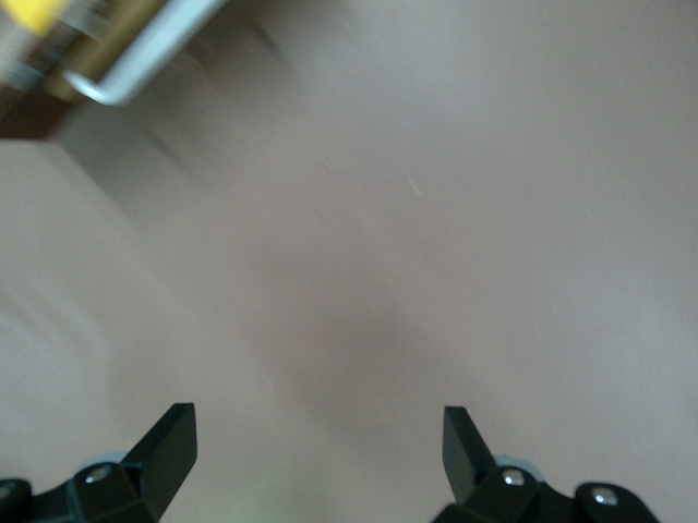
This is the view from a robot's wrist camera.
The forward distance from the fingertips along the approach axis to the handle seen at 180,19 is 6.4in.
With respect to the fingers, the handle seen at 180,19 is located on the left.
